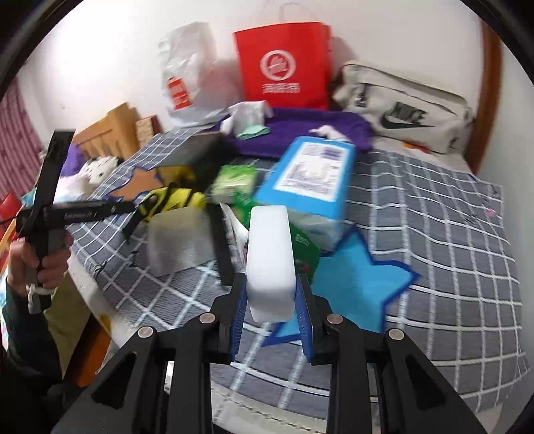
Compared with 0.07 metres, is the white foam block @ [271, 280] wider?
[1] Yes [2] No
=> 2
Look at the purple towel @ [288, 124]. Is the white foam block @ [271, 280] closer to the camera than that, or farther?
[1] closer [2] farther
=> 1
In the wrist camera's frame, what's the left/right, up/down and forward/back translation from the white foam block @ [271, 280] to the pale grey nike bag @ [405, 109]?
[1] 0.302 metres left, 0.295 metres up, 0.225 metres forward [2] 0.302 metres left, 0.295 metres down, 0.225 metres forward [3] 0.302 metres right, 0.295 metres down, 0.225 metres forward [4] 0.302 metres right, 0.295 metres up, 0.225 metres forward
=> 4
From the purple towel @ [288, 124], which vertical direction in the image leads to the white foam block @ [271, 280]? Pick up or down.
[1] down [2] up
=> 1
From the camera's view, compared with the pale grey nike bag @ [405, 109], is the purple towel @ [288, 124] right or left?
[1] left [2] right
=> 1
